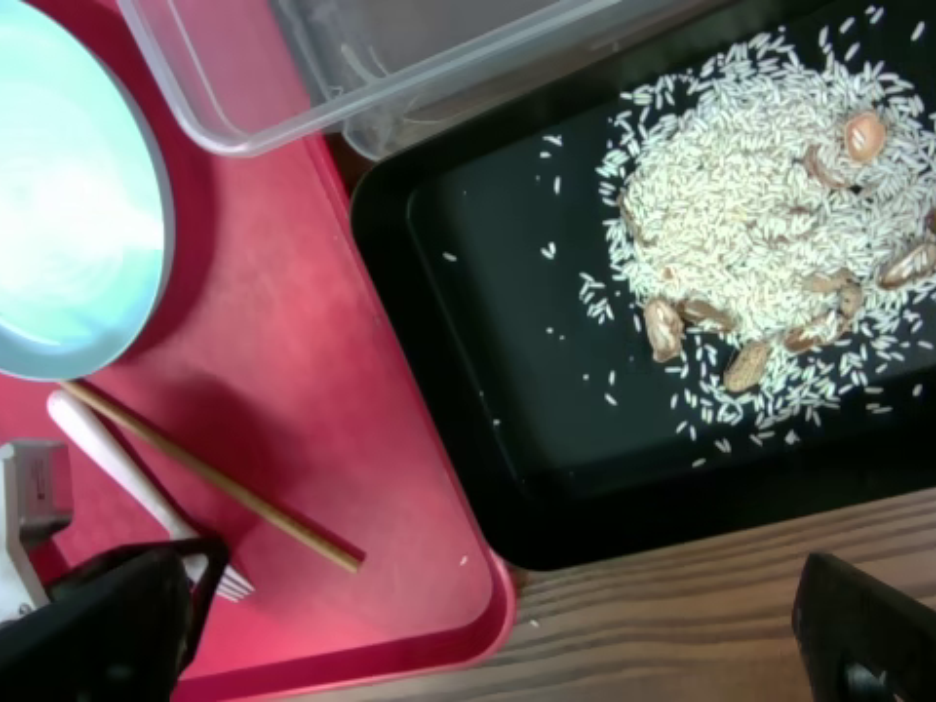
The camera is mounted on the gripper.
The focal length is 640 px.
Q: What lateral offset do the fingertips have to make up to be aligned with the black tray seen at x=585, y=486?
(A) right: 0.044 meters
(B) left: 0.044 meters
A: A
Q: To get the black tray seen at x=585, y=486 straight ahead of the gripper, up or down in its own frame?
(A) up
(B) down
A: B
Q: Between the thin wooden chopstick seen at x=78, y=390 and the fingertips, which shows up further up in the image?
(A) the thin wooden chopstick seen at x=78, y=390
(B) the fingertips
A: A
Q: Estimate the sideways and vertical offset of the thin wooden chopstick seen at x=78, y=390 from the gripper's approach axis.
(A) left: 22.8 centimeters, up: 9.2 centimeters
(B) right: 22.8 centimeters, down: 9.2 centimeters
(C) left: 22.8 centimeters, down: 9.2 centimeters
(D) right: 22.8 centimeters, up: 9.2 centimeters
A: C
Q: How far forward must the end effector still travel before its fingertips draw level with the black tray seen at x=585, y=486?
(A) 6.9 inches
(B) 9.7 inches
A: A
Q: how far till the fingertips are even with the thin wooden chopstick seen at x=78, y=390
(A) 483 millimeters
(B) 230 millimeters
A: B
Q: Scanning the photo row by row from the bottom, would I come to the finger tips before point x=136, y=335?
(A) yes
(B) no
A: A
